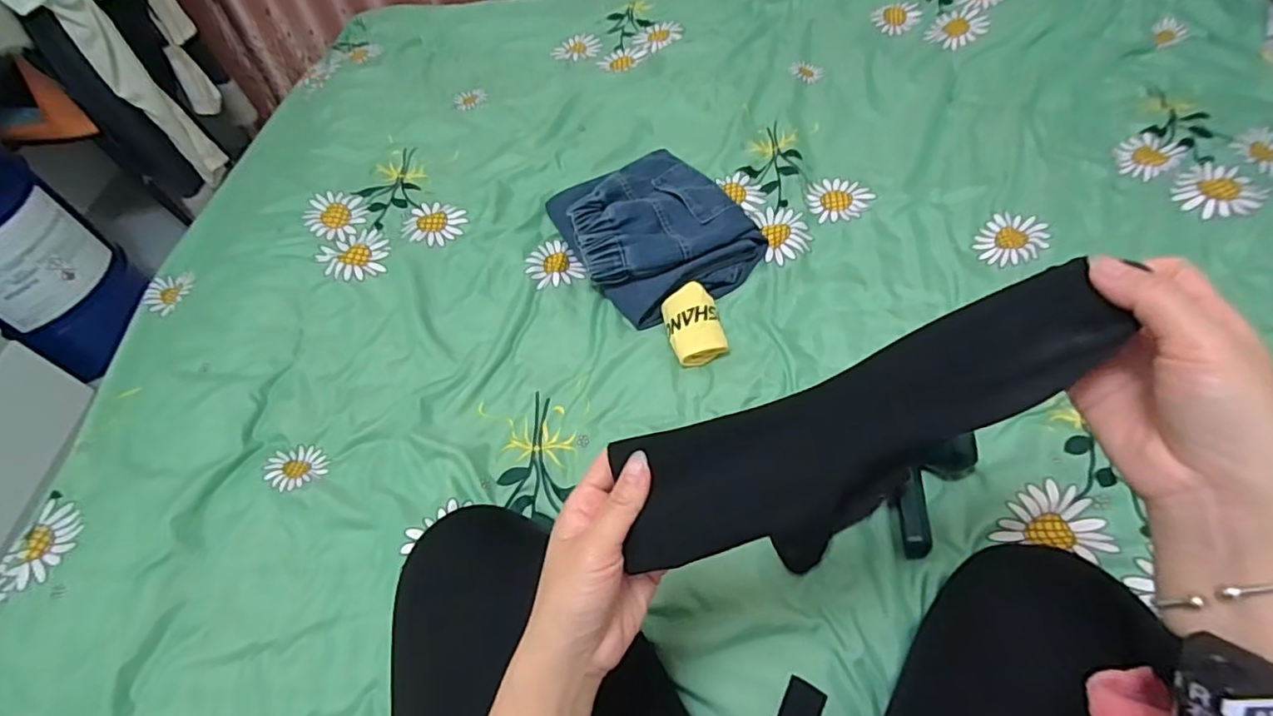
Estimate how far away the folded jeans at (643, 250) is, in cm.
76.9
